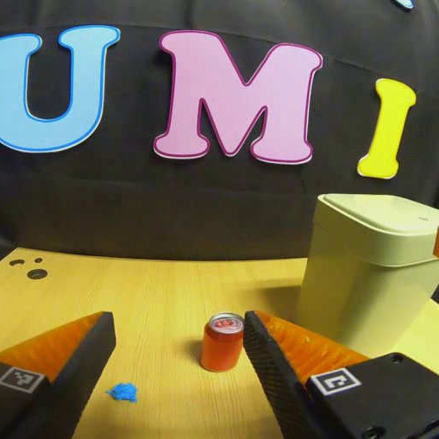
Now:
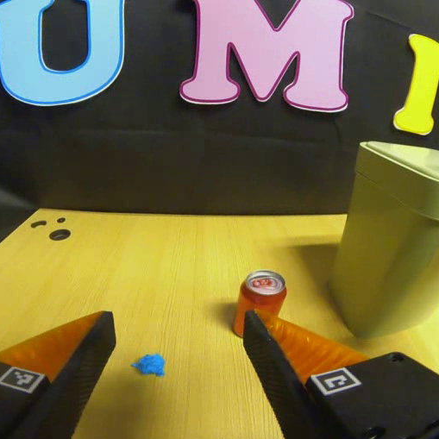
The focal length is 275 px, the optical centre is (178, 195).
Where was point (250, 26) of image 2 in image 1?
[222, 81]
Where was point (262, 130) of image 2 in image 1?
[230, 182]
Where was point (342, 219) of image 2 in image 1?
[304, 263]
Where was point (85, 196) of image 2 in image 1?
[62, 238]
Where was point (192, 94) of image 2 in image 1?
[165, 149]
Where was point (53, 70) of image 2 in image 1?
[36, 117]
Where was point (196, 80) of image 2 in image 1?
[168, 135]
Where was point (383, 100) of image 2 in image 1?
[347, 147]
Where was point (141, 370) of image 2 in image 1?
[115, 396]
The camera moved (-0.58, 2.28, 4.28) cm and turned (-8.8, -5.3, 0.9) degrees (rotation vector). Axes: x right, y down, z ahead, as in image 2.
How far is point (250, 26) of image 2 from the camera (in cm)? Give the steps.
Same point in image 1: (222, 81)
Lens distortion: too large to triangulate
Estimated depth: about 43.3 cm
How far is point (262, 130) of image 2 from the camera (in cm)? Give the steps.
Same point in image 1: (230, 182)
Lens distortion: too large to triangulate
Estimated depth: about 54.9 cm
